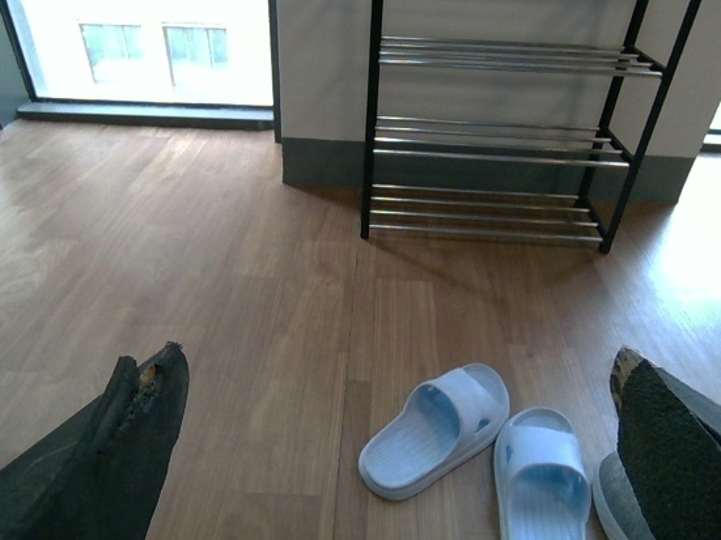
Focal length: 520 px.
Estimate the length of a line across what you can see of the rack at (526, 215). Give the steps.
Physical span: about 49.3 cm
Opposite edges: (369, 77), (666, 92)
Apparent span = sqrt((666 - 369)^2 + (92 - 77)^2) = 297 px
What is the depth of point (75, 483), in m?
0.066
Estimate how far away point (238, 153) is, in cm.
143.8
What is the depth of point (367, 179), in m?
1.013
